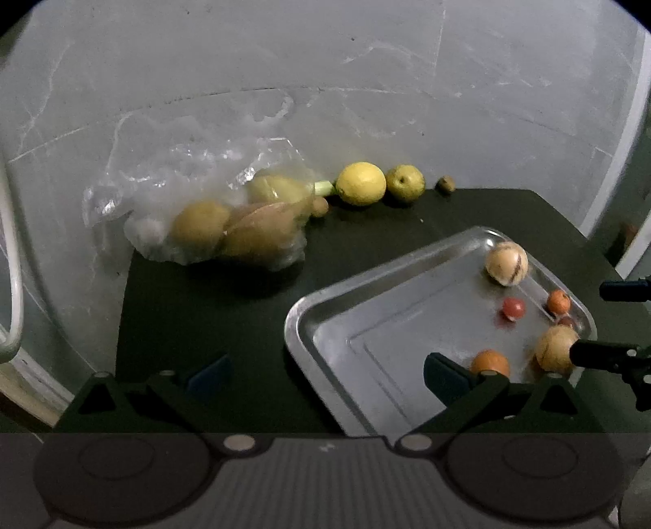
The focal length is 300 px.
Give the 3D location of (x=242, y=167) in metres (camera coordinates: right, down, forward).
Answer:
(-0.088, -0.109, 0.275)

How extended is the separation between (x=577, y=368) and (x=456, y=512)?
268 mm

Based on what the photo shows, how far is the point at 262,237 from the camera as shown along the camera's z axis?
0.816ft

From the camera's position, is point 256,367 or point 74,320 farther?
point 74,320

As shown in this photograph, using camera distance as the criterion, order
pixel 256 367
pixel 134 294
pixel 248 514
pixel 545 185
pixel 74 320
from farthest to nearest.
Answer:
pixel 545 185
pixel 74 320
pixel 134 294
pixel 256 367
pixel 248 514

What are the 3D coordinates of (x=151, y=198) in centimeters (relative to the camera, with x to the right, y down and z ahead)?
(-17.7, -7.8, 25.3)

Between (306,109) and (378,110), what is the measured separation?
0.294 ft

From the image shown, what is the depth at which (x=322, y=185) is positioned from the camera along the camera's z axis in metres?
0.365

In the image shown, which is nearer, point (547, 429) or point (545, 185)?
point (547, 429)

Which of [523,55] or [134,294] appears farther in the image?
[523,55]

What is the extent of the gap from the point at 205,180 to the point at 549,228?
0.508 m

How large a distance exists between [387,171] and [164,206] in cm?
28.3

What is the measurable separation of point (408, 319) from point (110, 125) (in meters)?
0.350

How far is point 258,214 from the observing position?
0.255 meters

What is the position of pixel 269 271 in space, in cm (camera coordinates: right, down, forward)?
(-5.9, -0.7, 27.9)

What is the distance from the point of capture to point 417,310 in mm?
268

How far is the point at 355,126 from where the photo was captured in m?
0.331

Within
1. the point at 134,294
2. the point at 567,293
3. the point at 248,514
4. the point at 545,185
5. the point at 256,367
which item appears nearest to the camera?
the point at 248,514

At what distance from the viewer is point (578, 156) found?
0.498m

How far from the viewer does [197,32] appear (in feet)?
0.635

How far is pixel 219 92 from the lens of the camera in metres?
0.248

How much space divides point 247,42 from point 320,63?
0.081 meters

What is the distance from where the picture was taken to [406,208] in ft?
1.256
